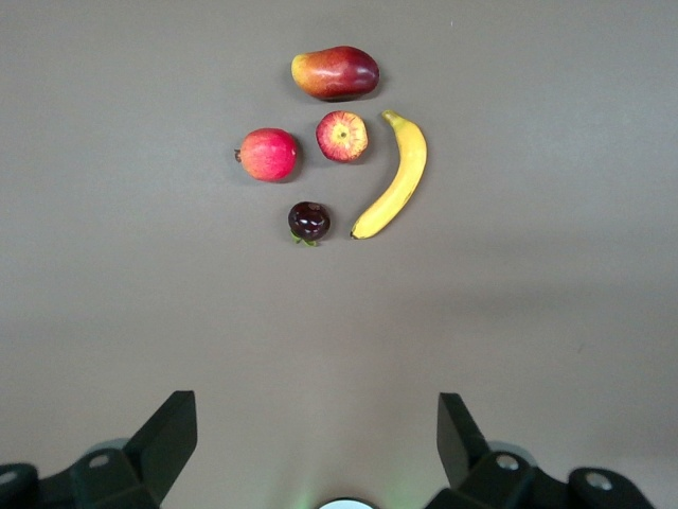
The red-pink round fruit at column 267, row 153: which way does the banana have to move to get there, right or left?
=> left
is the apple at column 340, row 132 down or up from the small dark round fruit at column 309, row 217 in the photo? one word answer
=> up
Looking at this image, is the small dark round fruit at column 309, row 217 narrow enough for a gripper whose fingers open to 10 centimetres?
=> Yes
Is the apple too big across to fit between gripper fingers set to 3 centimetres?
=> Yes
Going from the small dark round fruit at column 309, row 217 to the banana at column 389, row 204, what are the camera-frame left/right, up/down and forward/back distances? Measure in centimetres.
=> right by 11.4, up by 2.0 and forward by 0.4
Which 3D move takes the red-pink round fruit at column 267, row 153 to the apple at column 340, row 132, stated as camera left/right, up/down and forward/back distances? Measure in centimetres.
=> right by 10.0, up by 2.7 and back by 0.6
